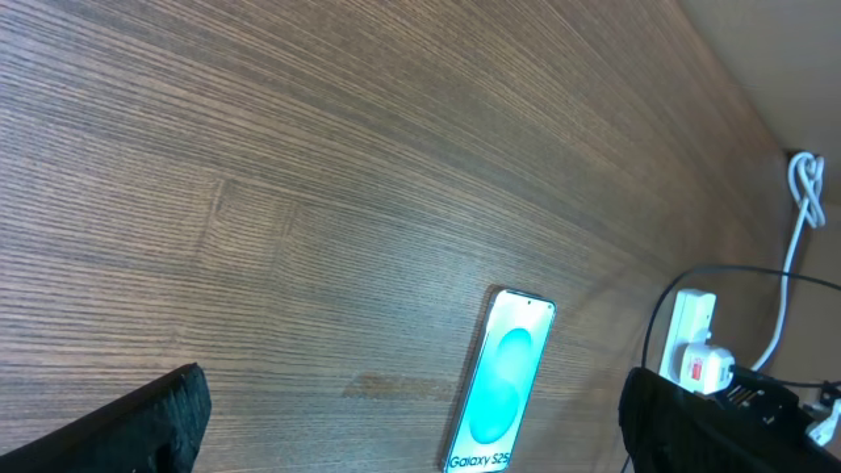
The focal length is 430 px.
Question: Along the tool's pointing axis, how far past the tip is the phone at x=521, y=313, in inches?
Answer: 7.7 inches

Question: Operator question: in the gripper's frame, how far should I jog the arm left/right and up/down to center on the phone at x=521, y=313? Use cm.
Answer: right 7.6 centimetres, then down 12.1 centimetres

